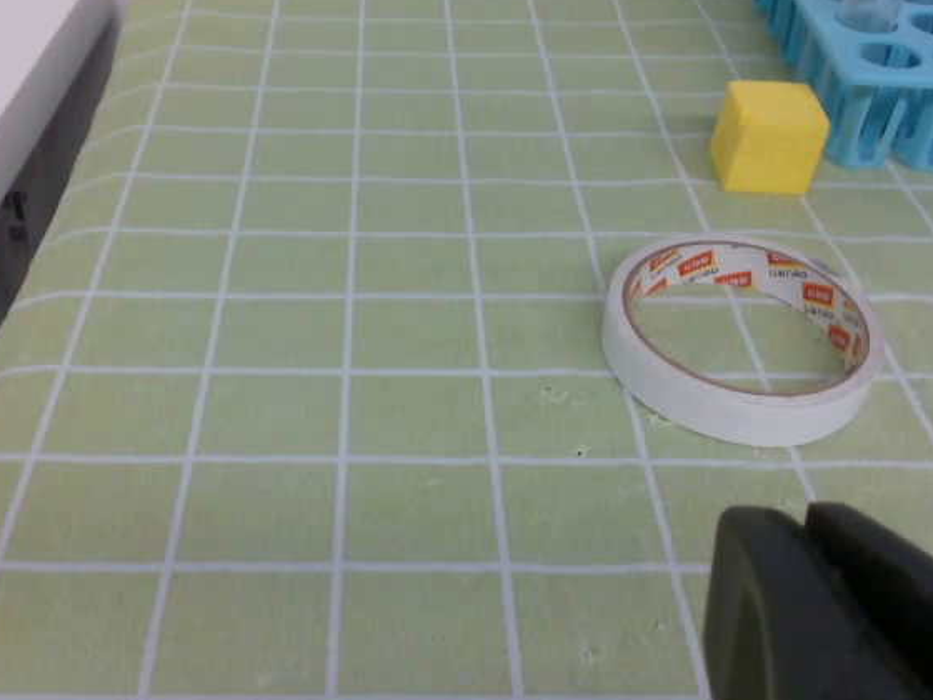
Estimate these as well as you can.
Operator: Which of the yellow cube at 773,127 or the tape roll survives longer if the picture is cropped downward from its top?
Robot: The tape roll
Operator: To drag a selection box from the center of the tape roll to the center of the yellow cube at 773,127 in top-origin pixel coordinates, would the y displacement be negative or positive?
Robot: Negative
